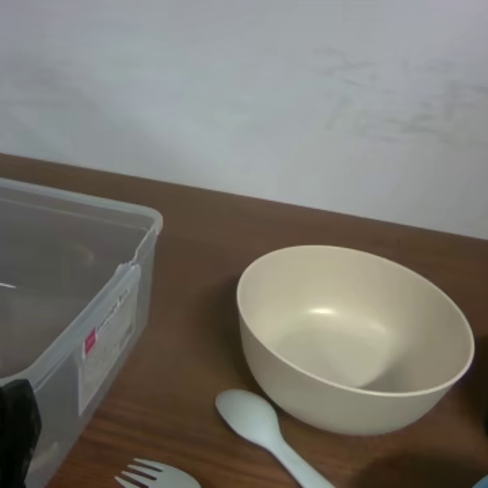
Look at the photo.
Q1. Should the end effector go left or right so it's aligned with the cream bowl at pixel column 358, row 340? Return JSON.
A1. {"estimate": "right"}

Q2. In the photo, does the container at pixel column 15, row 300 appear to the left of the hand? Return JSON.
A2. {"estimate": true}

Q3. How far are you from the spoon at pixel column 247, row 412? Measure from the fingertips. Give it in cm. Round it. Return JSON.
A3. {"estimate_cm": 21}

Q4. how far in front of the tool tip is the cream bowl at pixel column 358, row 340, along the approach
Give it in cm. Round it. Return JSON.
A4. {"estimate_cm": 24}

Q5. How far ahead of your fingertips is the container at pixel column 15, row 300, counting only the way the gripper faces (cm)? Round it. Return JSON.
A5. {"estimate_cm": 24}

